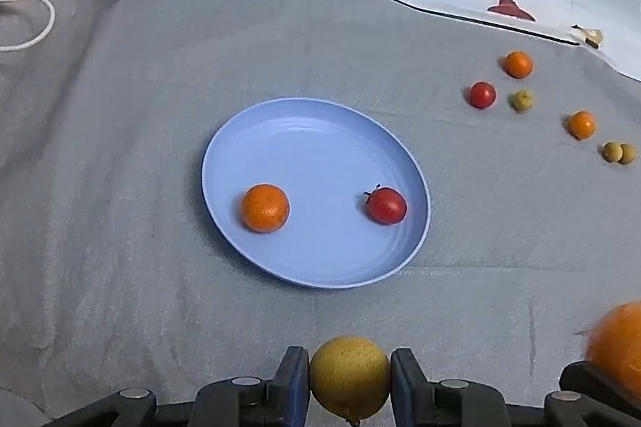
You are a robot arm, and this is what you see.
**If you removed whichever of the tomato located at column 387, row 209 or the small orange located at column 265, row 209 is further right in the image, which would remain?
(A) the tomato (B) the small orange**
(B) the small orange

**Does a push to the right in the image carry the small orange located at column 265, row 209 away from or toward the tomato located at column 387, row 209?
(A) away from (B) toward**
(B) toward

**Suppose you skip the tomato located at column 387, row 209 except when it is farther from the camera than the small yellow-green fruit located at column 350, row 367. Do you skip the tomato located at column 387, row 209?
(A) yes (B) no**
(B) no

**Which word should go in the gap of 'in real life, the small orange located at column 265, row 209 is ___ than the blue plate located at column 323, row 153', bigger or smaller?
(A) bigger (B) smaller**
(B) smaller

